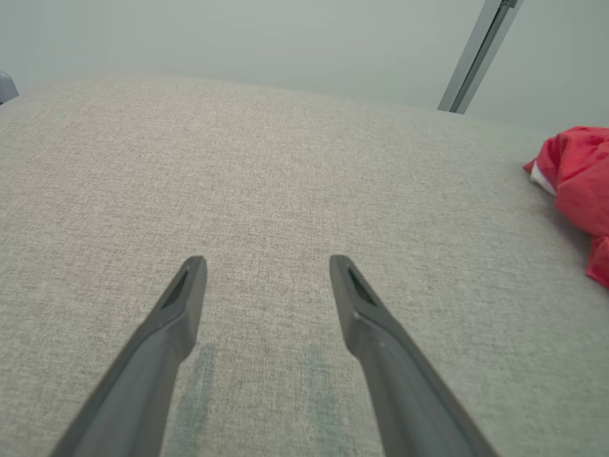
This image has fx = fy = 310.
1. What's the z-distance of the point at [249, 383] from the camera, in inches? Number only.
4.8
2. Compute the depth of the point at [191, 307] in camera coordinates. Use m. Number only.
0.080
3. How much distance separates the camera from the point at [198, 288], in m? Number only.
0.089
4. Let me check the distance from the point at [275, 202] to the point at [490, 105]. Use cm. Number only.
69.7
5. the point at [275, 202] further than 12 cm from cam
yes
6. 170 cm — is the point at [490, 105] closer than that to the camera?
yes
